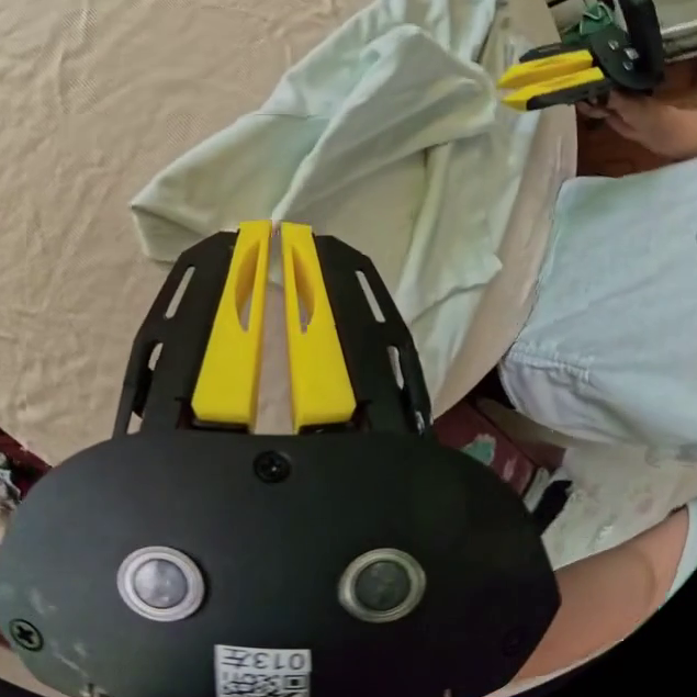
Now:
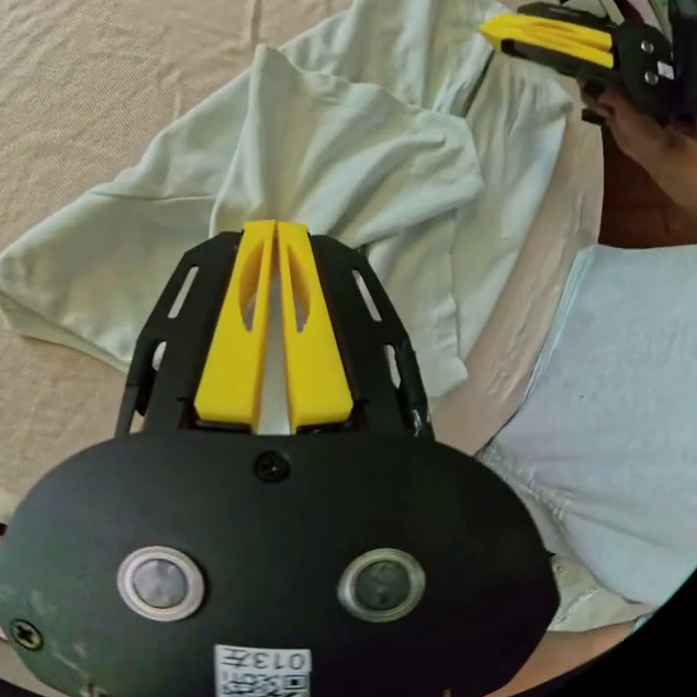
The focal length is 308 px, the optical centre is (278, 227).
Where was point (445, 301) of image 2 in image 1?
[477, 212]
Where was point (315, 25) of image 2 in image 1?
[374, 0]
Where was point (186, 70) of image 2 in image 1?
[289, 27]
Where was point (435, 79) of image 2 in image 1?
[455, 42]
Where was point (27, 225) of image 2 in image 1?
[164, 153]
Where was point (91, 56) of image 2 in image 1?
[205, 8]
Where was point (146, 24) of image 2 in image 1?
out of view
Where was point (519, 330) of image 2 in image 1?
[526, 242]
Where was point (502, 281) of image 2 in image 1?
[512, 199]
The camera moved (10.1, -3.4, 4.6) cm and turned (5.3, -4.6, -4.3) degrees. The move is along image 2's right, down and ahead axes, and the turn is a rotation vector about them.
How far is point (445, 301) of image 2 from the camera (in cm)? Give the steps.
In image 1: (477, 212)
Lens distortion: too large to triangulate
Depth ≈ 21.7 cm
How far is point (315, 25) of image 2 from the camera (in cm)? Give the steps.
In image 1: (374, 0)
Lens distortion: too large to triangulate
Depth ≈ 21.3 cm
